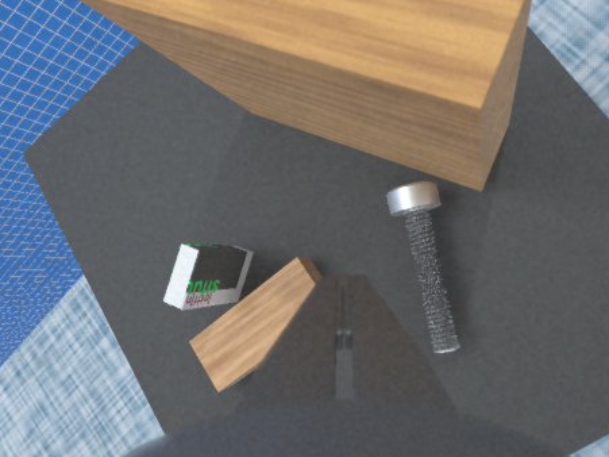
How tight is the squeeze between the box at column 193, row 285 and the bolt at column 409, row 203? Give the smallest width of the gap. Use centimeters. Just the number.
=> 10
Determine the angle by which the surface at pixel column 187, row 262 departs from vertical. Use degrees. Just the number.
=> 89
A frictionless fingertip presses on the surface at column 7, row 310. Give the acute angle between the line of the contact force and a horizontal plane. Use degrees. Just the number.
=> 0
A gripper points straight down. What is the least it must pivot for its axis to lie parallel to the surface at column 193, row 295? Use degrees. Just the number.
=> 1
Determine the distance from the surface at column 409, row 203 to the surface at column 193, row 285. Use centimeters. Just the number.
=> 13
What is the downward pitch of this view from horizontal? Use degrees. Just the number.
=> 68
